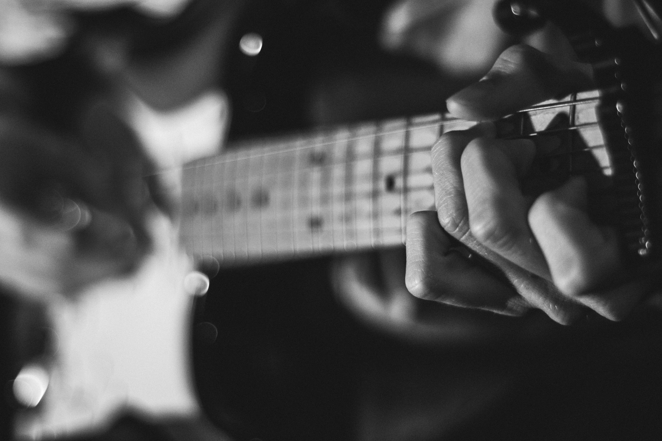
What is the depth value of the electric guitar neck at pixel [353, 180], in centimeters?
48.4
